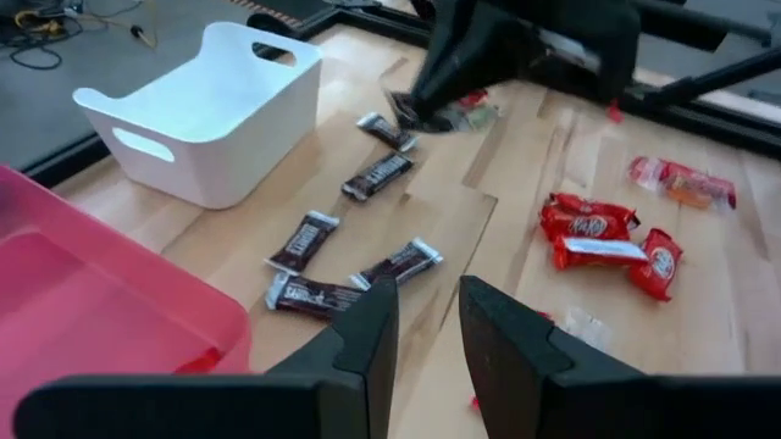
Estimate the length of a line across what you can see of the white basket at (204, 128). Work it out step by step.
True size ≈ 20.5 cm
Edge pixels: (120, 164), (320, 67)
Size in pixels = sqrt((320 - 120)^2 + (164 - 67)^2) = 222 px
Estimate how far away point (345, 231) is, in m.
0.353
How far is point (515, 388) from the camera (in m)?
0.070
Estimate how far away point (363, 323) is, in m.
0.075
